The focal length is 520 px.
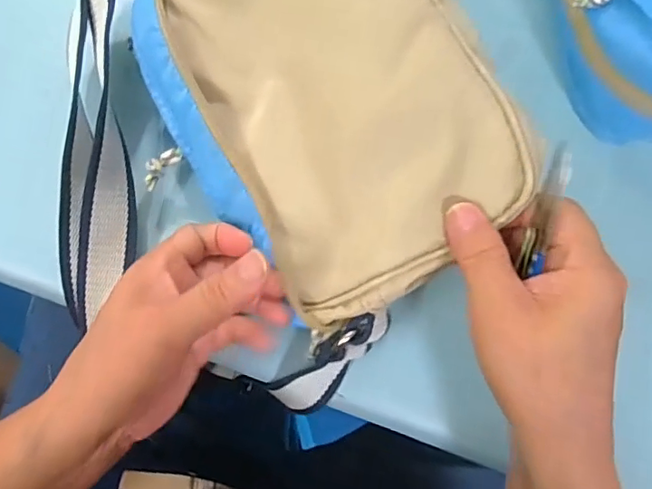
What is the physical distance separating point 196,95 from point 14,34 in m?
0.413

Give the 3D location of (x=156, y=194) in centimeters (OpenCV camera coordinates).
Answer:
(-10.9, -3.3, 31.6)

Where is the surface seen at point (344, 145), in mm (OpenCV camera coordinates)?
(8, -51, 259)

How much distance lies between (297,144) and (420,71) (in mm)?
71

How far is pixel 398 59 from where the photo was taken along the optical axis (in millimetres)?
244

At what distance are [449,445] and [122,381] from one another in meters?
0.193

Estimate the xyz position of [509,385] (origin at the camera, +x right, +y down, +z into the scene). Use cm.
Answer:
(7.4, 5.7, 22.9)

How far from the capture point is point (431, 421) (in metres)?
0.315

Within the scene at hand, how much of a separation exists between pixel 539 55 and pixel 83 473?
0.373 meters

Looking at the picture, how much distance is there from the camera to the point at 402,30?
24.4cm

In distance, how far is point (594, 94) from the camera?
357 millimetres

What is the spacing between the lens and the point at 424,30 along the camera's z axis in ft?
0.792

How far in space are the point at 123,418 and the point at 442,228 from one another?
0.167m

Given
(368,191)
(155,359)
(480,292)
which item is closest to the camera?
(155,359)

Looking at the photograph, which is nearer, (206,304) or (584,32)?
(206,304)

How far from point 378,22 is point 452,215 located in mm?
100

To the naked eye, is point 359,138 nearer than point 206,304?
No

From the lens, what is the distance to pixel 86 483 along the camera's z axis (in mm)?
237

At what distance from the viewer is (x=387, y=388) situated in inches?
12.44

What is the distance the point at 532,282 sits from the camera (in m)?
0.233

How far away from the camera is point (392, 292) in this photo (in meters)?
0.260

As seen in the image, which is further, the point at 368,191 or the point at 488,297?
the point at 368,191

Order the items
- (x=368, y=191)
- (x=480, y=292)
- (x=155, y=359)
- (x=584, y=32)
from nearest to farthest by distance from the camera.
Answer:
(x=155, y=359), (x=480, y=292), (x=368, y=191), (x=584, y=32)
